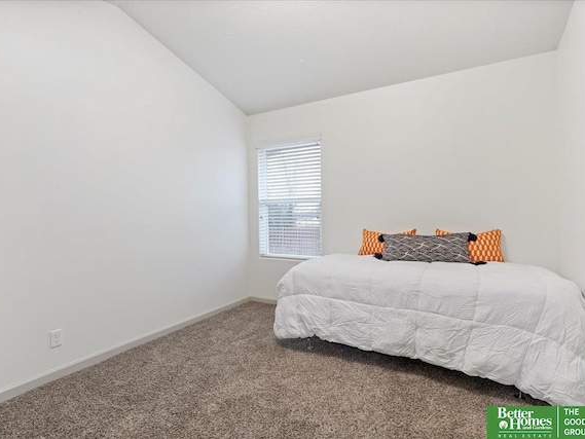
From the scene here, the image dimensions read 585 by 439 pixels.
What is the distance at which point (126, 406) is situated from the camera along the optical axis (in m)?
1.77

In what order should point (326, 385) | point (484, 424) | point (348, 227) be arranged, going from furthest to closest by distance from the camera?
point (348, 227), point (326, 385), point (484, 424)

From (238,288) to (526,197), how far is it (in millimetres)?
3014

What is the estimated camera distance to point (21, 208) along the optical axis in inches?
76.0

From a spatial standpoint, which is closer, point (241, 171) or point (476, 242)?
point (476, 242)

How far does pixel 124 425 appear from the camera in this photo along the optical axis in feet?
5.29

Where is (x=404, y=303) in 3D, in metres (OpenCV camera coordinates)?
(0.75, 0.57, 2.17)

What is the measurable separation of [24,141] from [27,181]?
0.25 meters

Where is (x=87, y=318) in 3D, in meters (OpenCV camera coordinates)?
(-1.50, 0.72, 2.30)

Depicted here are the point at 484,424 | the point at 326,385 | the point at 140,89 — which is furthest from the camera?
the point at 140,89

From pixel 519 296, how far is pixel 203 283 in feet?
8.79

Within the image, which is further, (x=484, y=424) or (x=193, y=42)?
(x=193, y=42)

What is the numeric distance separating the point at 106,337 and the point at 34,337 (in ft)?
1.65

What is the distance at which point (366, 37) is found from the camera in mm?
2604

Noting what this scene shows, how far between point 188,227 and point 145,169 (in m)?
0.71

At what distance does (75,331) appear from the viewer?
7.27ft

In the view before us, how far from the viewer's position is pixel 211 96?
3474 millimetres

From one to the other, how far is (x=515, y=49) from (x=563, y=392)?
246 centimetres

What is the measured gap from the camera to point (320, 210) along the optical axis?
3645mm

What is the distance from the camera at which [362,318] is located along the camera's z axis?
2.30m

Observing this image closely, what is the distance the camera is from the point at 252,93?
3549mm

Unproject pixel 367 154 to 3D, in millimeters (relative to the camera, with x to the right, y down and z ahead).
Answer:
(778, -676, 3363)

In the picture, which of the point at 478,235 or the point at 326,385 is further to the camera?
the point at 478,235
